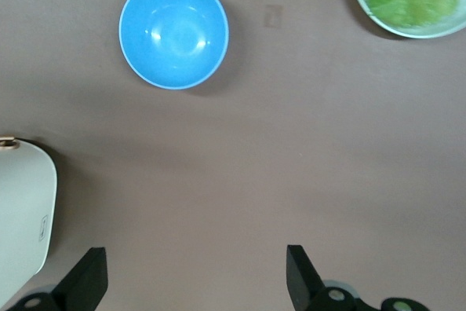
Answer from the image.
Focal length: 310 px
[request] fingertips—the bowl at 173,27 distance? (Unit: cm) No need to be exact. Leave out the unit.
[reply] 33
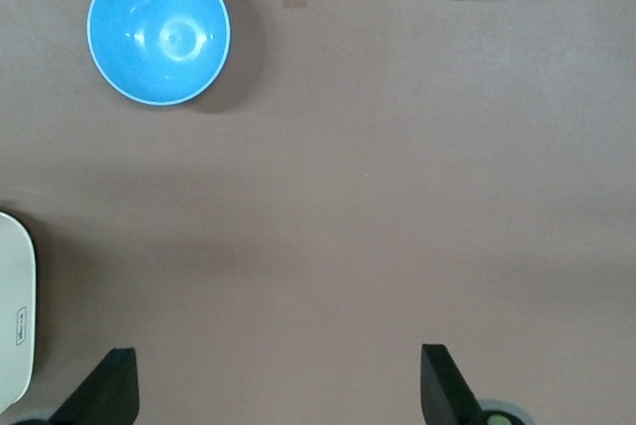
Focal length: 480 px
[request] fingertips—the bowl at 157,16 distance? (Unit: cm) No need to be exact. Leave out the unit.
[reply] 41
